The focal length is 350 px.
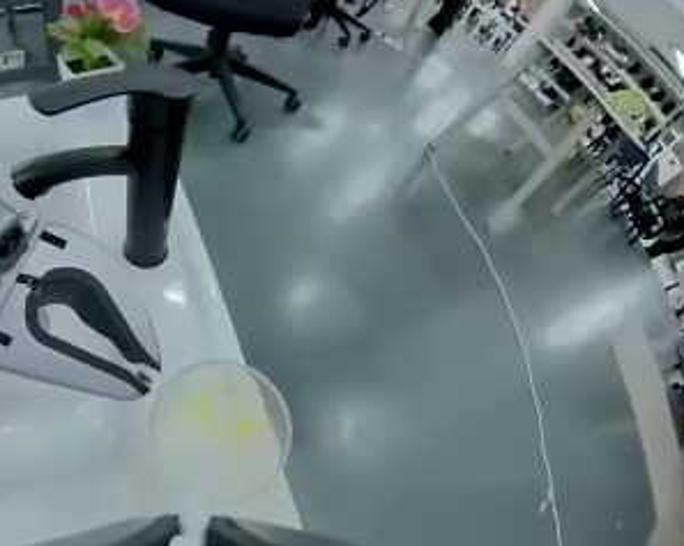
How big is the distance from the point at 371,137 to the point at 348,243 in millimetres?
715

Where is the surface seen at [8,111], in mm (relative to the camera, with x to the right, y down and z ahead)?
(-403, -249, 311)

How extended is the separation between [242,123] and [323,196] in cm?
37.7

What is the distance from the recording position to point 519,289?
5.477 ft

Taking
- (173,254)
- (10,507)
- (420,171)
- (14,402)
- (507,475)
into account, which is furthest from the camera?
(420,171)

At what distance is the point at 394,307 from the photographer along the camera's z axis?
118.3cm

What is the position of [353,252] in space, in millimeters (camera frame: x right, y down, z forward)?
(38, -69, 1213)

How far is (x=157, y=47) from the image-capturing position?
123.6 centimetres

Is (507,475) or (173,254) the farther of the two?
(507,475)

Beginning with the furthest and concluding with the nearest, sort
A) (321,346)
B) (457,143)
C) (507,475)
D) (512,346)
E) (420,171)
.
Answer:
(457,143)
(420,171)
(512,346)
(507,475)
(321,346)

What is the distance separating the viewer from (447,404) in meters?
1.10

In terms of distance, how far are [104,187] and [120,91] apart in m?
0.23

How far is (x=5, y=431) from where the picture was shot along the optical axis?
6.34 inches

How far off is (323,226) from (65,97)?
107.5cm

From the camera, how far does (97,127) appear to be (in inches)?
14.42

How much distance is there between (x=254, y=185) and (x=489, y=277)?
1.04m

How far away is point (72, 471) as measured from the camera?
0.577 ft

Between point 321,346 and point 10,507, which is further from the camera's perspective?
point 321,346

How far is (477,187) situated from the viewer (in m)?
1.97

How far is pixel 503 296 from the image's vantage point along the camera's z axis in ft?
5.13

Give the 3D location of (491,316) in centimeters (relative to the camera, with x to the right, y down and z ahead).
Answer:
(59.7, 15.4, 144.3)

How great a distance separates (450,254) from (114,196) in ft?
4.42

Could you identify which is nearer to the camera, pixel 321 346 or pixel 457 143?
pixel 321 346
